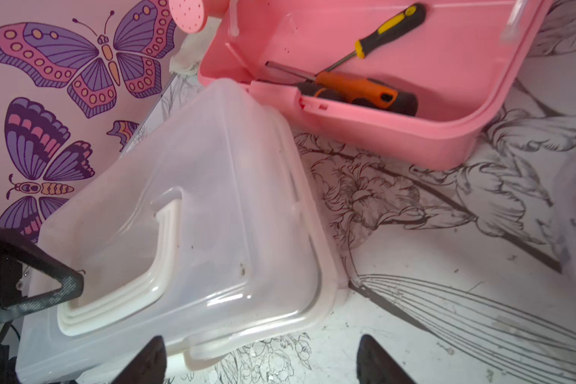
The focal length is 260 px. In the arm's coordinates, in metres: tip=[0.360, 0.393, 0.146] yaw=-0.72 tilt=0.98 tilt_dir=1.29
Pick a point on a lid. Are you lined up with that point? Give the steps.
Lid: at (194, 236)
Going straight down, the gripper lands at: (352, 335)
Offset right in the image ≈ -0.049 m
Offset up in the image ≈ 0.050 m
Image right, in the arm's axes = (cos(yaw), sin(yaw)) = (cos(-0.72), sin(-0.72)) = (0.752, -0.659)
Image up, in the arm's axes = (-sin(yaw), cos(yaw)) = (0.659, 0.752)
Move = offset right × image right + offset up × image up = -0.049 × (0.752, -0.659) + 0.050 × (0.659, 0.752) = (-0.004, 0.070) m
Goal = tip + move = (0.360, 0.393) + (-0.004, 0.070) = (0.356, 0.463) m
Length of the move = √((-0.004)² + 0.070²) = 0.070 m
Lined up (within 0.02 m)? 0.070 ≥ 0.02, so no
